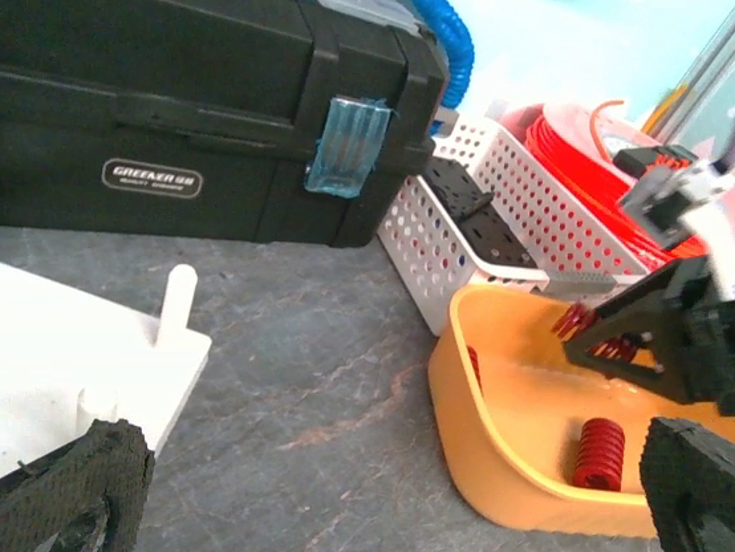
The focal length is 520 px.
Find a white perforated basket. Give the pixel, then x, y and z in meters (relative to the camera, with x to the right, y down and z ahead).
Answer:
[498,218], at (0.142, -0.063, 0.557)

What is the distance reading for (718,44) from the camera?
2.321ft

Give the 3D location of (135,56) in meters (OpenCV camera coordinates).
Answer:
(-0.128, -0.122, 0.296)

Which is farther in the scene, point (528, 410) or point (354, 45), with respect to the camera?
point (528, 410)

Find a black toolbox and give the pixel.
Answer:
(165,98)

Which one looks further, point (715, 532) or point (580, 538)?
point (580, 538)

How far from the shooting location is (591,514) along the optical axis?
0.885ft

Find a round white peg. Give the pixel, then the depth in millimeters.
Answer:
(175,297), 269 millimeters

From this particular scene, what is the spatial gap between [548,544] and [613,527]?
39mm

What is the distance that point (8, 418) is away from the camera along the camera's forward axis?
0.239 m

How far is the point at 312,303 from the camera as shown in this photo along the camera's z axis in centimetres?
39.4

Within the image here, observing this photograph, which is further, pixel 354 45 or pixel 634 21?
pixel 634 21

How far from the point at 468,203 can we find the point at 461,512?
343 mm

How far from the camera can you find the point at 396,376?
0.365m

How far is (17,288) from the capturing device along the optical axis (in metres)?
0.295

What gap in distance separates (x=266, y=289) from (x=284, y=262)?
1.58 inches

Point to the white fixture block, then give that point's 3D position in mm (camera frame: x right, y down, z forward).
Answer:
[45,350], at (-164, 38, 272)

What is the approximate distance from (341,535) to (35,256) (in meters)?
0.256

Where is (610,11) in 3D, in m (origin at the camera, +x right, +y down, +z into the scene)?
(0.304, -0.330, 0.631)

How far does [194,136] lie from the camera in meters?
0.331

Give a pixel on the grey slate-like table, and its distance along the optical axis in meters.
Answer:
(311,417), 0.313 meters

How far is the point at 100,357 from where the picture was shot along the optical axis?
279mm
